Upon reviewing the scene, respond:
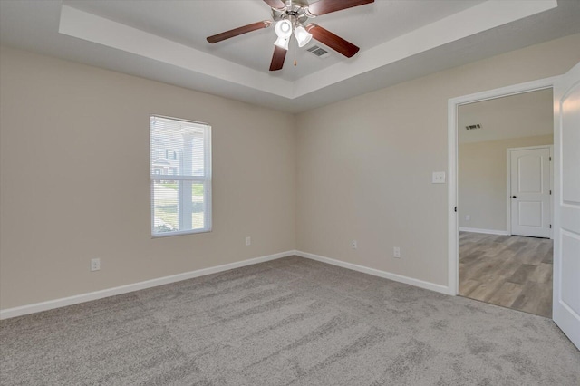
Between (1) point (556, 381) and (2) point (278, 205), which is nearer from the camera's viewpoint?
(1) point (556, 381)

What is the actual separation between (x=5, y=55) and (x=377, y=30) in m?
3.40

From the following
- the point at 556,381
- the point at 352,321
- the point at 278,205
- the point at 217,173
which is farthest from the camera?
the point at 278,205

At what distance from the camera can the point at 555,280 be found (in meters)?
2.37

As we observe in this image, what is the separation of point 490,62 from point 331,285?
2.86 m

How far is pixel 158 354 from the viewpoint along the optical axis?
198 cm

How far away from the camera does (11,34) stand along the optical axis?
2.36 meters

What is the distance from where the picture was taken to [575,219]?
2.02m

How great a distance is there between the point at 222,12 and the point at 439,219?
299 centimetres

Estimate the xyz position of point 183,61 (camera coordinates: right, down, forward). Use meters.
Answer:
(-1.12, -1.39, 3.00)

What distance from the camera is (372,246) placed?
3.79 meters

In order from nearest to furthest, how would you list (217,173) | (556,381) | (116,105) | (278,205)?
(556,381), (116,105), (217,173), (278,205)

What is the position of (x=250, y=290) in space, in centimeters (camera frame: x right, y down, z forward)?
(-45, 110, 322)

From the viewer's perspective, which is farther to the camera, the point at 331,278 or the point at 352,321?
the point at 331,278

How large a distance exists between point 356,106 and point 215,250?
2.80 meters

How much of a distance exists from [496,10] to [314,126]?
105 inches

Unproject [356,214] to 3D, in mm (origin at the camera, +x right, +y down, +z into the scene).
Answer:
(938, 300, 4000)

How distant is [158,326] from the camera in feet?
7.82

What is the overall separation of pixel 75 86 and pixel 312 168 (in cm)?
317

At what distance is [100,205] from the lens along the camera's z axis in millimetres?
3012

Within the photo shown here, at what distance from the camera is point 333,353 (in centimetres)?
198

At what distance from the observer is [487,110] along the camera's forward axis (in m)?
4.88

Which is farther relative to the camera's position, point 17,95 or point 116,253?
point 116,253
